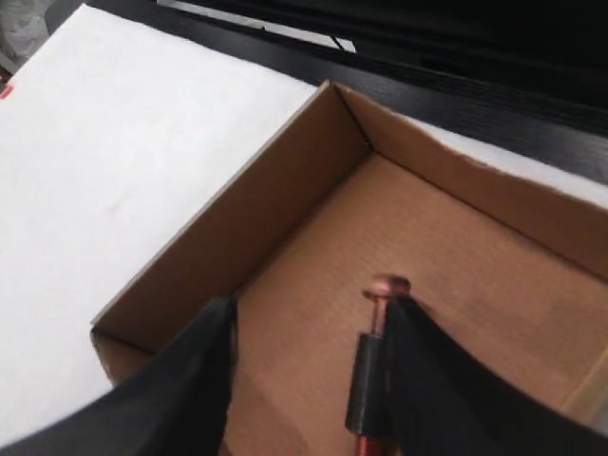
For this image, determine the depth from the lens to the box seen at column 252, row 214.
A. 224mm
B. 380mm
A
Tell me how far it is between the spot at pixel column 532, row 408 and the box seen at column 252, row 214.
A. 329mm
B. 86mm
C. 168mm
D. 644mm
C
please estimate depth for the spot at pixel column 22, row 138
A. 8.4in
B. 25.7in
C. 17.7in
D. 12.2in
C
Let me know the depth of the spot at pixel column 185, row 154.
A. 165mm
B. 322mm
B
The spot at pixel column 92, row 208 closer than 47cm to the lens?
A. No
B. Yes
B
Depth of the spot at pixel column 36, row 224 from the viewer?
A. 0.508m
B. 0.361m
B
